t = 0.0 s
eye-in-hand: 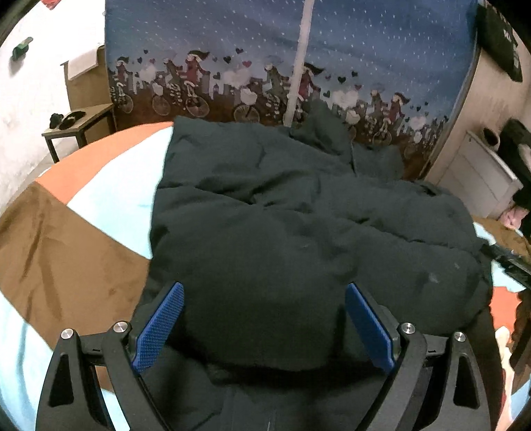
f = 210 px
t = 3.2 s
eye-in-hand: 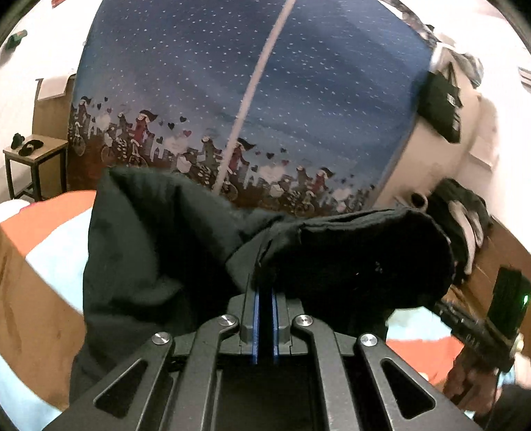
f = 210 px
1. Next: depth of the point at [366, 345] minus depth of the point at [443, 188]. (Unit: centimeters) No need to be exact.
About -97 centimetres.
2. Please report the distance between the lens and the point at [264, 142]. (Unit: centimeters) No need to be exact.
About 74 centimetres.
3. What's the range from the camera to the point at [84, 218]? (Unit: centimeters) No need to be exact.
About 26 centimetres.
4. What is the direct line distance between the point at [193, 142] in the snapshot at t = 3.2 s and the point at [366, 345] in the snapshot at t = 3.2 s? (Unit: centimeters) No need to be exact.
About 76 centimetres.
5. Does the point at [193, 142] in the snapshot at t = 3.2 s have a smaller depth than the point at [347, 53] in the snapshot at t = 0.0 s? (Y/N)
N.
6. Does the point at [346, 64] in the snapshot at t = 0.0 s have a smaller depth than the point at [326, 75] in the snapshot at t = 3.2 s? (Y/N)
Y.
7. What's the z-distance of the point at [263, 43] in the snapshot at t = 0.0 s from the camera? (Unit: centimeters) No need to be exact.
About 50 centimetres.
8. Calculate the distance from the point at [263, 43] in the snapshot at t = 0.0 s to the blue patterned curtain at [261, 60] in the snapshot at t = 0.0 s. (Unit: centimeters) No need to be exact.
About 6 centimetres.
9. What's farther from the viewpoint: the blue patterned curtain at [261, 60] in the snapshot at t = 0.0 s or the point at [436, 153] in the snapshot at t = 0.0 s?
The point at [436, 153] in the snapshot at t = 0.0 s.
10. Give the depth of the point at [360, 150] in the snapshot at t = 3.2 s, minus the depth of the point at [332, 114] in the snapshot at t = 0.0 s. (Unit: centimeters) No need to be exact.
53 centimetres.
